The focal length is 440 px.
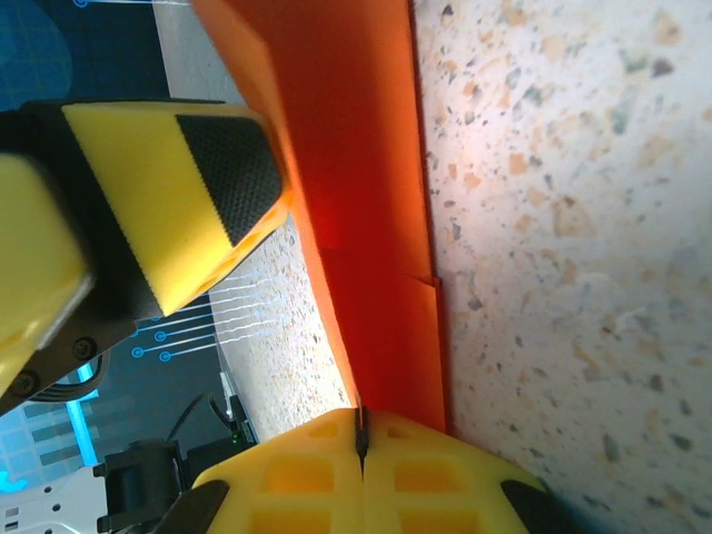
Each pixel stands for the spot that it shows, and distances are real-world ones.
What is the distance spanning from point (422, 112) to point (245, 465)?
0.204ft

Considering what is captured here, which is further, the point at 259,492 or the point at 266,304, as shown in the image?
the point at 266,304

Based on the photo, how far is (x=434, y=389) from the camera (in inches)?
3.14

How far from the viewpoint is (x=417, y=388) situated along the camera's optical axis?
0.272 ft

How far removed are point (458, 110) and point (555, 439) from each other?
4.8 cm

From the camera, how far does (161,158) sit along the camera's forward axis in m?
0.086

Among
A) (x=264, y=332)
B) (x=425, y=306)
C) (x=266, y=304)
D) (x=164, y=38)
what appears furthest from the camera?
(x=164, y=38)

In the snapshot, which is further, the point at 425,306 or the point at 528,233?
the point at 425,306

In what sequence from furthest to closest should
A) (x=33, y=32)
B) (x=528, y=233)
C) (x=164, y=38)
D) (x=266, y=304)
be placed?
(x=33, y=32), (x=164, y=38), (x=266, y=304), (x=528, y=233)

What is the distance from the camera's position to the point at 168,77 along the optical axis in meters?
0.580

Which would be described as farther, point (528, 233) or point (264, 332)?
point (264, 332)

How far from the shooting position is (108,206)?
8.8 cm

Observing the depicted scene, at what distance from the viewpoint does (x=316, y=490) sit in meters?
0.069

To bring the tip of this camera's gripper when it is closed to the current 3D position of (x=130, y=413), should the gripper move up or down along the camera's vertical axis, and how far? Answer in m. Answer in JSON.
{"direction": "down", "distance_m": 0.205}

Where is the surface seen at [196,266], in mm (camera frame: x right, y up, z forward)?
(-35, 1, 94)

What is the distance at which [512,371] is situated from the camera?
0.063m

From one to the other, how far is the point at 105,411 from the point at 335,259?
786 millimetres

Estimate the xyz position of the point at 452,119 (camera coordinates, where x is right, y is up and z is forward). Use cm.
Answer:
(1.4, 2.3, 6.4)

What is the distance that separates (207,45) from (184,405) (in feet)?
2.201

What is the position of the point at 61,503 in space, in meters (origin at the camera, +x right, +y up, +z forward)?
(-0.254, -0.199, 0.370)

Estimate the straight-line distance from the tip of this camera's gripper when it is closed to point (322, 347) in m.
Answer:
0.062

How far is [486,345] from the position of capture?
68 mm

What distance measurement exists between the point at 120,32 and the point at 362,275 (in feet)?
2.415

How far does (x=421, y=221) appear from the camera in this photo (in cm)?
7.4

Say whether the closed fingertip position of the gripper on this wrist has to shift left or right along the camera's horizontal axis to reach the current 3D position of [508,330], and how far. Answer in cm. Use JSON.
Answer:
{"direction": "right", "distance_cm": 2.0}

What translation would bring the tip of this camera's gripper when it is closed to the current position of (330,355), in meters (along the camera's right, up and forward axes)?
(-0.010, 0.007, 0.051)

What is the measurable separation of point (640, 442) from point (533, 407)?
0.015m
